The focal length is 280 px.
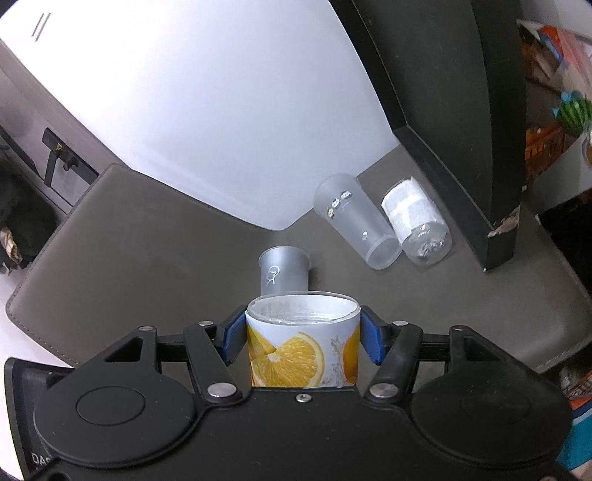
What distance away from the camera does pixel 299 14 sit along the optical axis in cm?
33.5

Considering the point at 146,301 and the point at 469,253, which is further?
the point at 146,301

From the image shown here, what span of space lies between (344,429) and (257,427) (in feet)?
0.06

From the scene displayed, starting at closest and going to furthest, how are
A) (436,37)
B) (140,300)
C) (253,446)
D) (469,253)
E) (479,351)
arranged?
(253,446) → (479,351) → (436,37) → (469,253) → (140,300)

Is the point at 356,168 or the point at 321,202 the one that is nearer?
the point at 321,202

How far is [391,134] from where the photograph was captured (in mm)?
497

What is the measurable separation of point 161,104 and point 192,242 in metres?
0.28

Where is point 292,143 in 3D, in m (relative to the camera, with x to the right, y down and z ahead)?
(-0.020, -0.201, 0.515)

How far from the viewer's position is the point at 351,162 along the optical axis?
545 millimetres

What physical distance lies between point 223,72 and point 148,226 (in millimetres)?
304

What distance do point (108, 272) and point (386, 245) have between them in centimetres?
39.9

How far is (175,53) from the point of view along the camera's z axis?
367mm

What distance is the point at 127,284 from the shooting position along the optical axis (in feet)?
1.14

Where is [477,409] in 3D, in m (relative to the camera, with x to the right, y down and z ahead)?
(0.038, 0.036, 0.043)

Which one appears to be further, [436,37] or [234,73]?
[234,73]

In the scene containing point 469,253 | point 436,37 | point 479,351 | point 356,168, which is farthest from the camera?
point 356,168

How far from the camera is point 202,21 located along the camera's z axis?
0.33 metres

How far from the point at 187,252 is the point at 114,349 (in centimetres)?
40.9

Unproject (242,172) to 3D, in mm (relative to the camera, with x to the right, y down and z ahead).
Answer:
(-128, -154, 559)

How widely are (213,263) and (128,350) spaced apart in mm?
413

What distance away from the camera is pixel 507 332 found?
0.21 meters

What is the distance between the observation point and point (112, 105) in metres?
0.42

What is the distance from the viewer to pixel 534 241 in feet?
0.75
